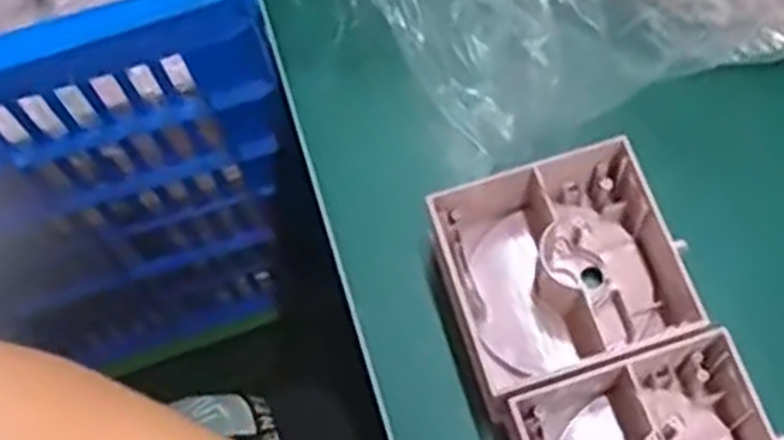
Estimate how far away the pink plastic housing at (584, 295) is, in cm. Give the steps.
Endpoints: (452, 320), (669, 229)
Real size: about 11.2 cm
Size in the image = sqrt((669 - 452)^2 + (320 - 229)^2) = 235 px
Focal length: about 920 px
Depth = focal length * real size / size in the image = 920 * 11.2 / 235 = 43.8 cm
